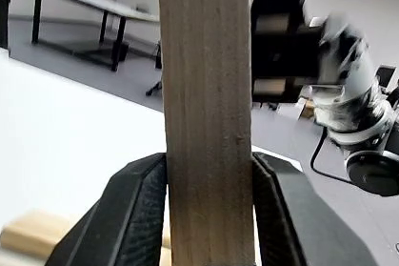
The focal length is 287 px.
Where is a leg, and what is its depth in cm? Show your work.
Position in the image: (203, 84)
Edge pixels: (164, 105), (250, 102)
Span in pixels = √((250 - 164)² + (105 - 102)²) = 86 px
Actual span ≈ 2.6 cm
Depth = focal length × actual span / span in pixels = 287 × 2.6 / 86 = 8.7 cm
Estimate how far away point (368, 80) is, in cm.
28.8
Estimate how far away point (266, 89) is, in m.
0.217
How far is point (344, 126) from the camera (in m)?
0.323
